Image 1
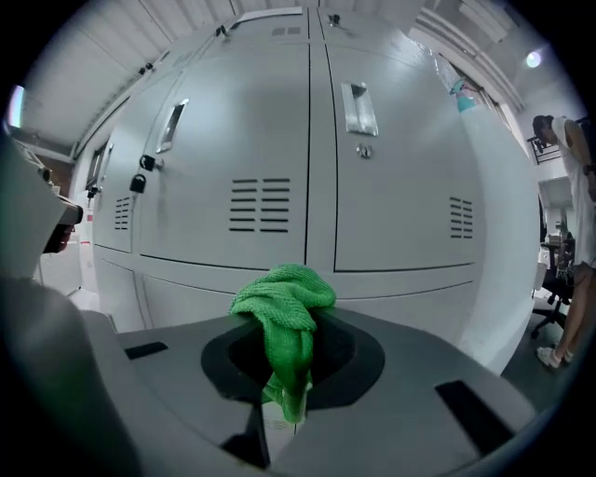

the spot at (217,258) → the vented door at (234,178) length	0.095 m
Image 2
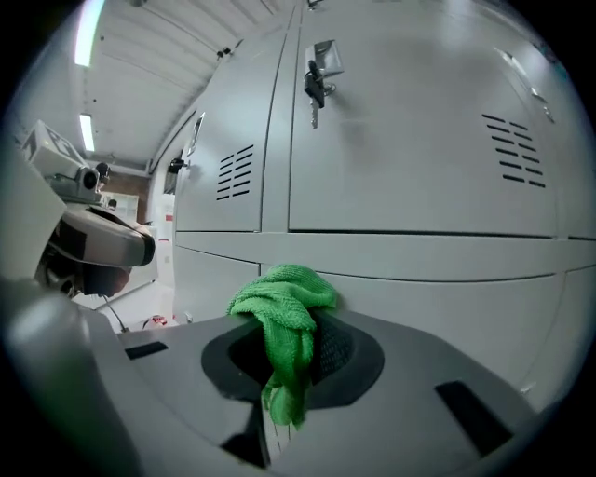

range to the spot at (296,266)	0.107 m
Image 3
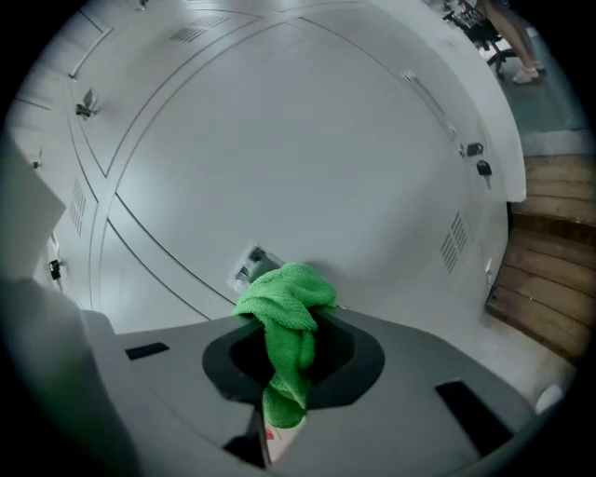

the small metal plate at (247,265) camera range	0.105 m
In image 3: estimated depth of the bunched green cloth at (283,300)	0.086 m
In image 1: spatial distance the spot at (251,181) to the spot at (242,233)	0.059 m
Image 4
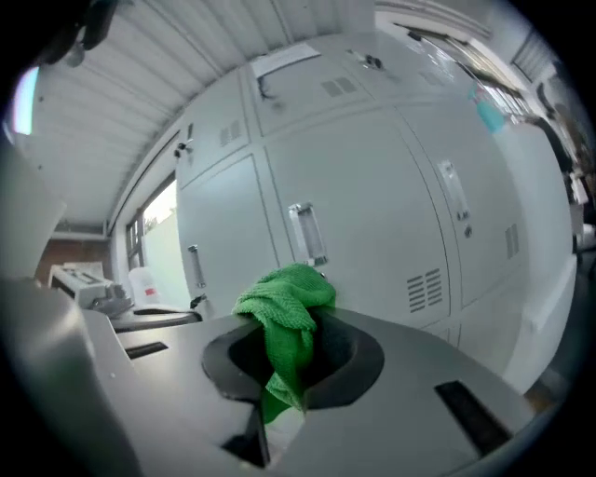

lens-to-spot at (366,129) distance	0.213 m
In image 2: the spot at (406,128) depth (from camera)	0.074 m
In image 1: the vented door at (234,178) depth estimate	0.147 m
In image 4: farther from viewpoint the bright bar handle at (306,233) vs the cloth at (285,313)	the bright bar handle
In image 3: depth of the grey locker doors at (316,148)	0.097 m
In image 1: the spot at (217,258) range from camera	0.149 m
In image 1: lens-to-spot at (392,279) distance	0.142 m
